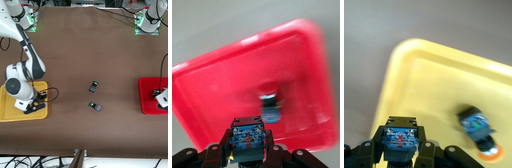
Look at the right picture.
Operator here: in the gripper camera, should I jog up or down to aim at the orange-yellow button seen at (494, 156)? down
How far do the arm's fingertips sit from the blue label seen at (399, 134)? 37mm
How far do the fingertips need to slide left or right to match up with the orange-yellow button seen at (494, 156)? right: 144mm
Along the approach vector, what's the offset from the TCP to the orange-yellow button seen at (494, 156)? 40mm
